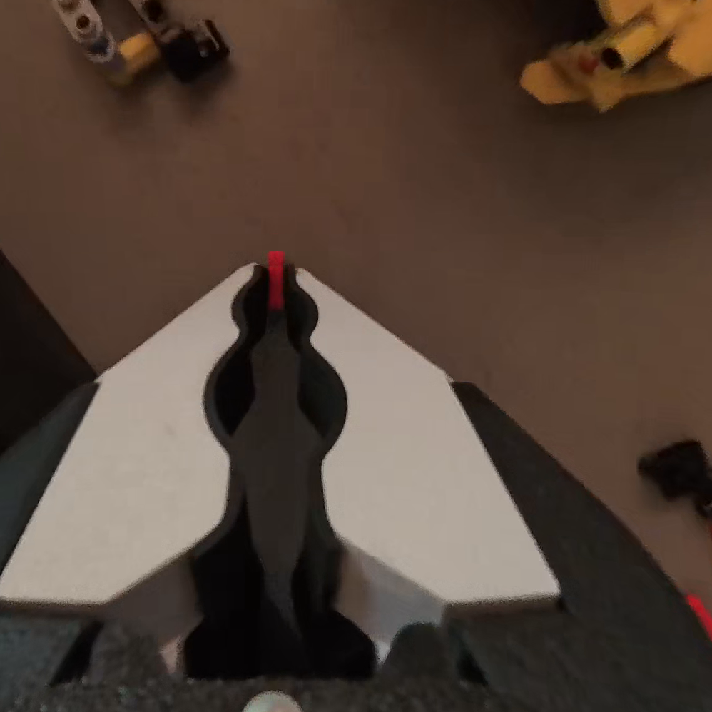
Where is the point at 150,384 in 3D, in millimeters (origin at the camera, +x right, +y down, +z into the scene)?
(-35, 4, 92)

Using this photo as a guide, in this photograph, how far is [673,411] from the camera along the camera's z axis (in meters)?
0.17

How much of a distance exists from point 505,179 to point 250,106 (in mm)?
70

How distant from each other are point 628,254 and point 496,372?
0.05m

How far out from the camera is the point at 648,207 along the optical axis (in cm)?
16.0

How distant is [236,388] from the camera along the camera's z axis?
101 millimetres

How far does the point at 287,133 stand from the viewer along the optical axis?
5.86 inches

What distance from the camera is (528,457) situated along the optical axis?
8.6 centimetres

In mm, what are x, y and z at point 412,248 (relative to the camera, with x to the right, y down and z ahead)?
(13, -29, 155)

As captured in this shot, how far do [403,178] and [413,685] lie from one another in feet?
0.41

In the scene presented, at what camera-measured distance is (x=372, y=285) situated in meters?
0.15

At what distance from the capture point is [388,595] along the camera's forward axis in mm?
69

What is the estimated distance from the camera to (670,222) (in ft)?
0.53

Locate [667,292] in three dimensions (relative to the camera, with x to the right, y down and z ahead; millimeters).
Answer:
(79, -17, 162)

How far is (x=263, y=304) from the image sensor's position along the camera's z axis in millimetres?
124
